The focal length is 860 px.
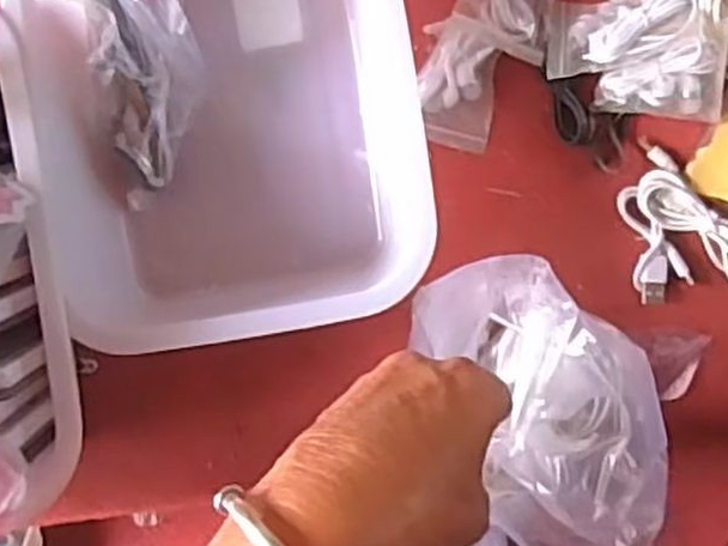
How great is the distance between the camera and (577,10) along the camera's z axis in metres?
0.512

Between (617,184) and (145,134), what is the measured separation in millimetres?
283

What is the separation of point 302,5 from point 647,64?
21.2 centimetres

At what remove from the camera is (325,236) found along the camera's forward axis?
1.715 feet

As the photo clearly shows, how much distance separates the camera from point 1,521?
0.426 meters

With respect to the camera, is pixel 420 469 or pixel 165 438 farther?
pixel 165 438

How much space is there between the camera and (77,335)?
46.0cm

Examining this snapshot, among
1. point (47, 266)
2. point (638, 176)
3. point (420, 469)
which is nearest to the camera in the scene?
point (420, 469)

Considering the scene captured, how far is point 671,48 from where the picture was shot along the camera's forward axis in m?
0.485

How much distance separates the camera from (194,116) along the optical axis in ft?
1.736

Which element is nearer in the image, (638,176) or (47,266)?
(47,266)

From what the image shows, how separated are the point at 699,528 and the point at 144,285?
461 mm

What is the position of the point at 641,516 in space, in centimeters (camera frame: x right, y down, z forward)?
(13.4, 11.8, 42.3)

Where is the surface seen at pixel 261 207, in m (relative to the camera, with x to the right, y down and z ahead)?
(-0.063, -0.041, 0.531)

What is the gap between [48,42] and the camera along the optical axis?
1.597 feet

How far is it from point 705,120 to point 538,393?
0.203m

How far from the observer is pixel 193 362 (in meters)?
0.562

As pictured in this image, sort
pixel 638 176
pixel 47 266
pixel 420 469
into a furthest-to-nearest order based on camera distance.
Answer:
1. pixel 638 176
2. pixel 47 266
3. pixel 420 469

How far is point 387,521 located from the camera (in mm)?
253

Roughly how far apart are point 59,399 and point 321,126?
8.59 inches

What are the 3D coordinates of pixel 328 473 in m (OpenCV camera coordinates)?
(-0.010, 0.058, 0.254)

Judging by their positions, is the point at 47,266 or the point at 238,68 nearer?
the point at 47,266

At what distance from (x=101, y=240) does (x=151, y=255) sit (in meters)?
0.036
